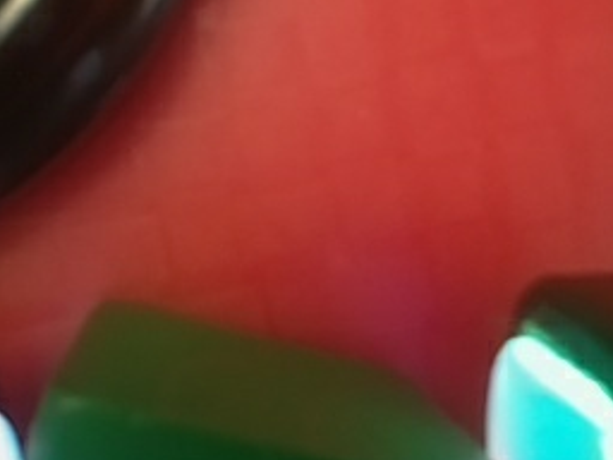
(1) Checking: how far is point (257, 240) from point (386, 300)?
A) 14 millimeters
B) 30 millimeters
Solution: A) 14 millimeters
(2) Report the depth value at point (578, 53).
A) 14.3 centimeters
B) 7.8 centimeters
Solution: B) 7.8 centimeters
